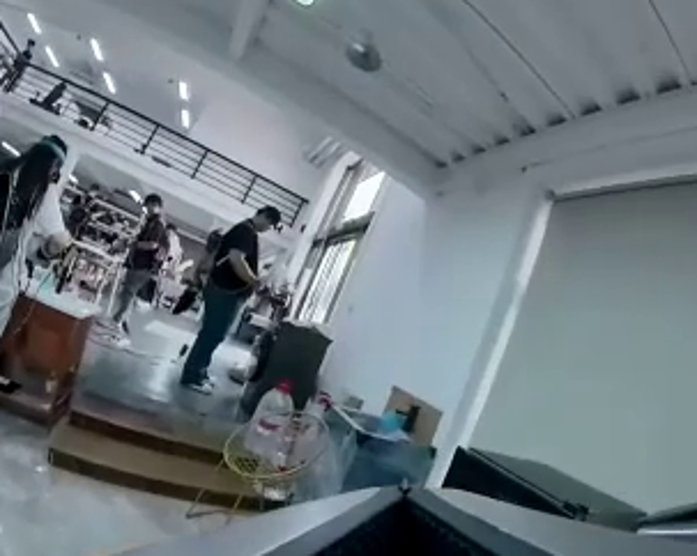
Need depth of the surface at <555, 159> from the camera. 76.8 inches
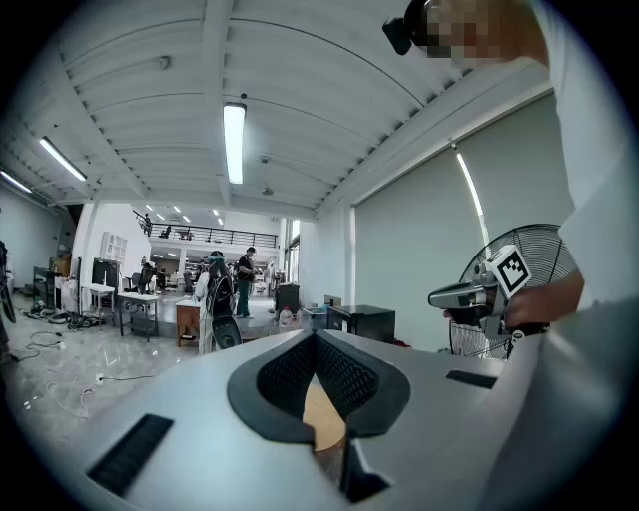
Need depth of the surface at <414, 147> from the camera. 49.4 inches
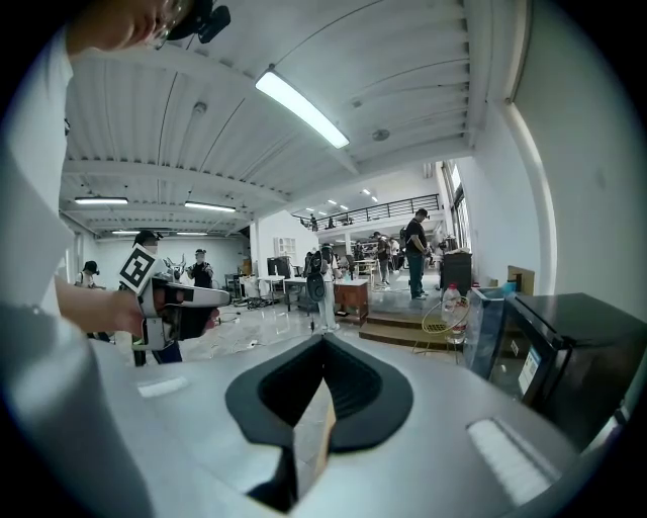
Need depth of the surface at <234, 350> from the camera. 73.9 inches
